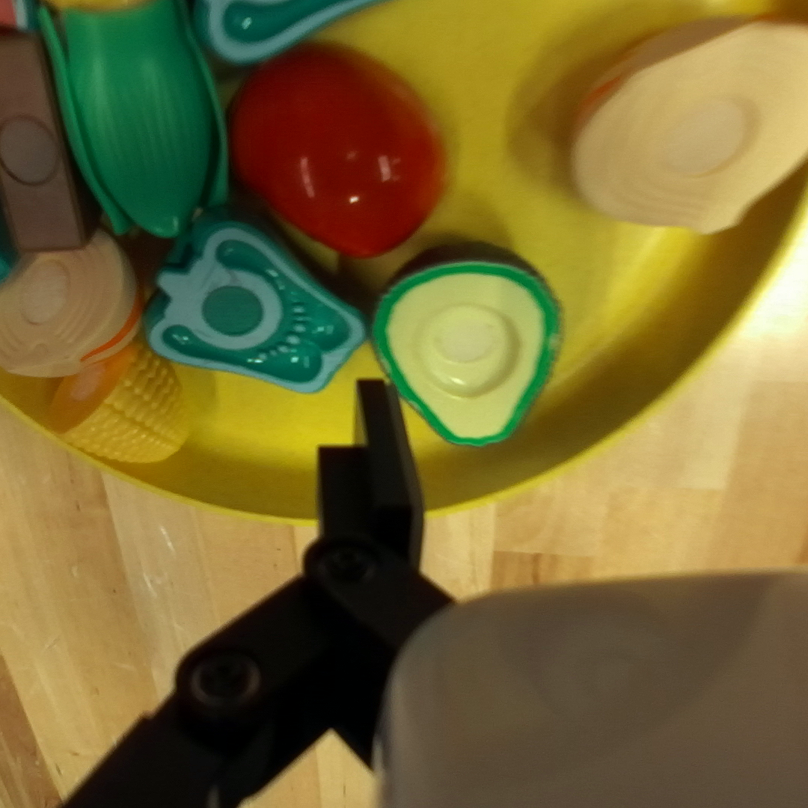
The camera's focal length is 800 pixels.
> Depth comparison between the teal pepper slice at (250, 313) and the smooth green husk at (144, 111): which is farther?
The teal pepper slice, I'd say.
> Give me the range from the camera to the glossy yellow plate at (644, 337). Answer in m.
About 0.222 m from the camera.
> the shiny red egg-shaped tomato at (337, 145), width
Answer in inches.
Something like 2.2 in.
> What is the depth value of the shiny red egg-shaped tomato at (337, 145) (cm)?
It's 18.9 cm away.
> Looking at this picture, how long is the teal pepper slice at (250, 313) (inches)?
Roughly 2.3 in at its longest.
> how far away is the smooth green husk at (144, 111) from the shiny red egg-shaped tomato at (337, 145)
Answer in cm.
Estimated: 4.6 cm.
